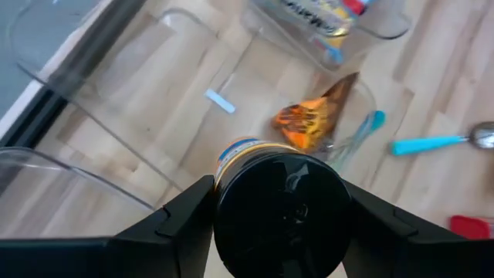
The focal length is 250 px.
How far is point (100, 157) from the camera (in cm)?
26.7
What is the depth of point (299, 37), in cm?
31.5
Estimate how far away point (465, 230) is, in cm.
32.1
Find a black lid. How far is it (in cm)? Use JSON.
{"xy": [282, 234], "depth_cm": 7.8}
